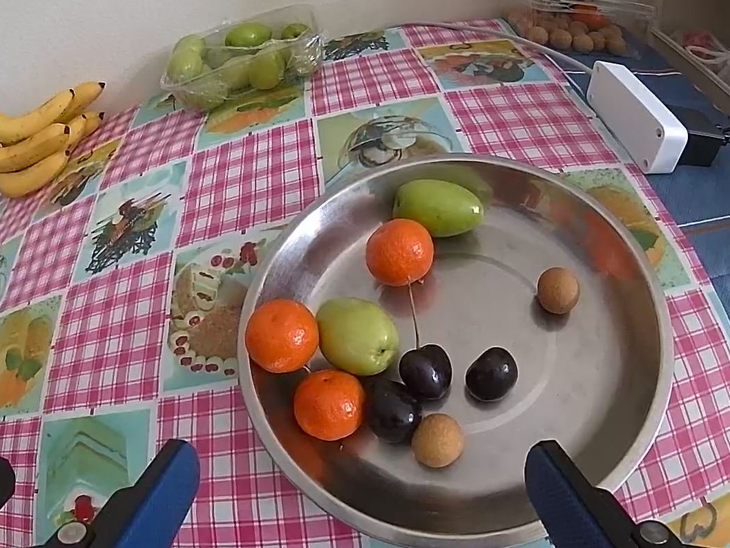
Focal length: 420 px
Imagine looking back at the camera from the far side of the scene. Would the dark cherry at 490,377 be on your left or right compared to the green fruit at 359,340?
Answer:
left
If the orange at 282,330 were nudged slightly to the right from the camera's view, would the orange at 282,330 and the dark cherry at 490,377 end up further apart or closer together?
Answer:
closer together
